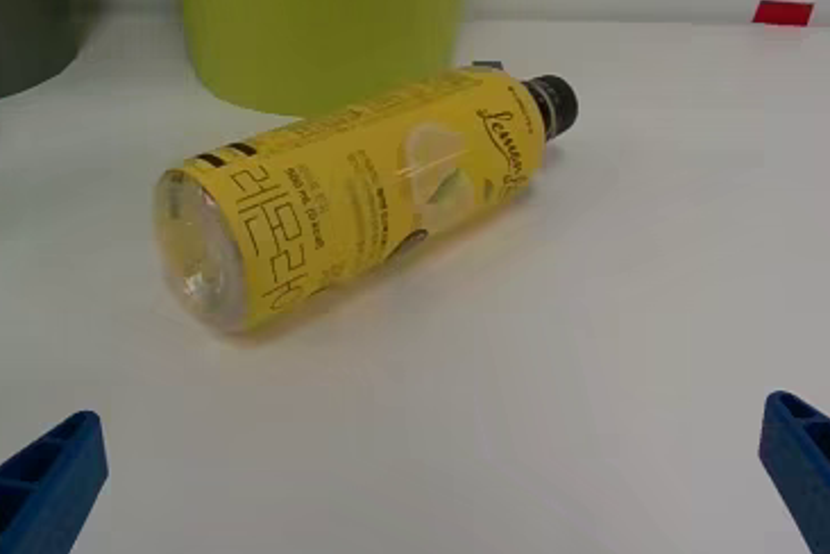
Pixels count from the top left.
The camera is 8 inches above the table.
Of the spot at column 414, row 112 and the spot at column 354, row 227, the spot at column 354, row 227 is lower.
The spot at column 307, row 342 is 0 inches above the table.
